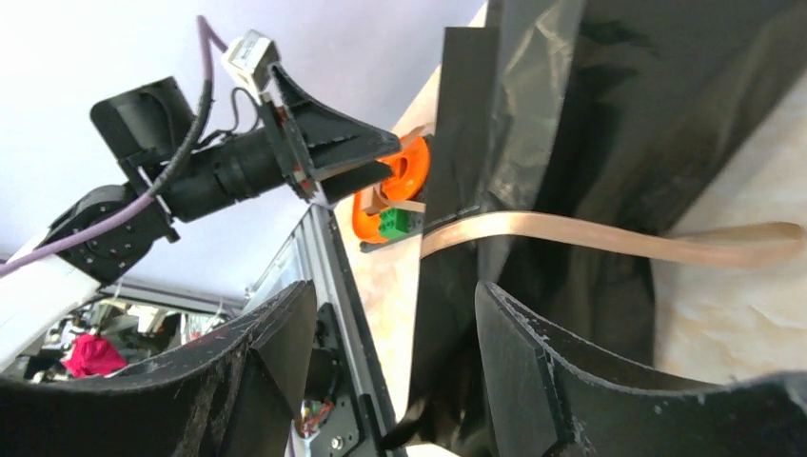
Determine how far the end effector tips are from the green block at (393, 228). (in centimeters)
around 33.6 cm
